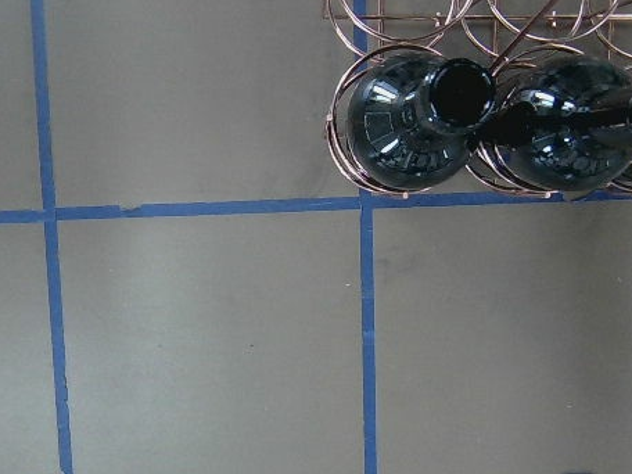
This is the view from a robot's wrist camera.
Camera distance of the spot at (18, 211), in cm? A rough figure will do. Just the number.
50
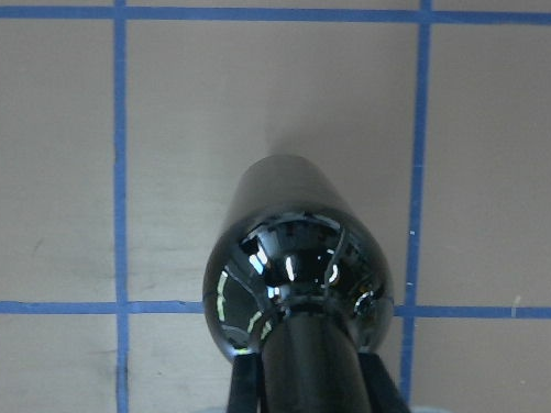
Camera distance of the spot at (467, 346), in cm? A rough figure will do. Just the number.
43
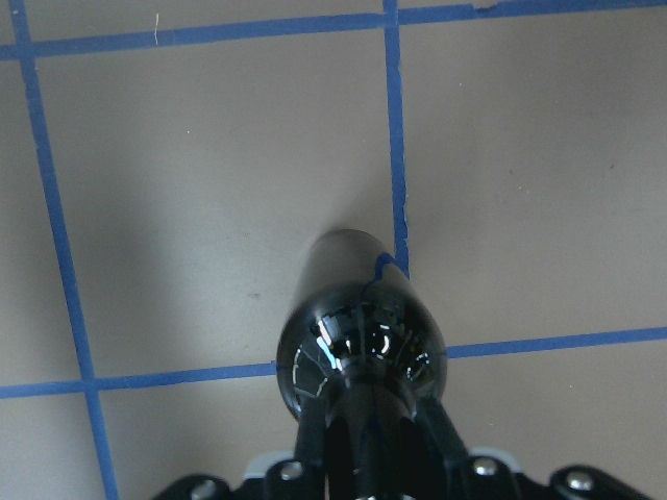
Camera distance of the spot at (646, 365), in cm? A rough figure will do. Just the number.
37
